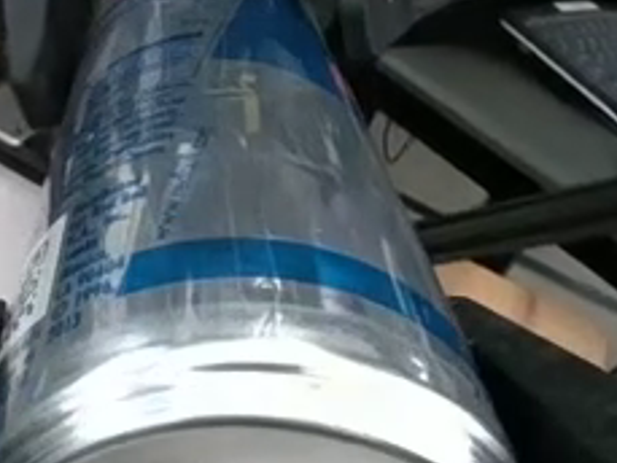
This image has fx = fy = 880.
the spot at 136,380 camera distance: 2.7 inches
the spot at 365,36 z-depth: 7.1 inches
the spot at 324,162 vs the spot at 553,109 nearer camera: the spot at 324,162
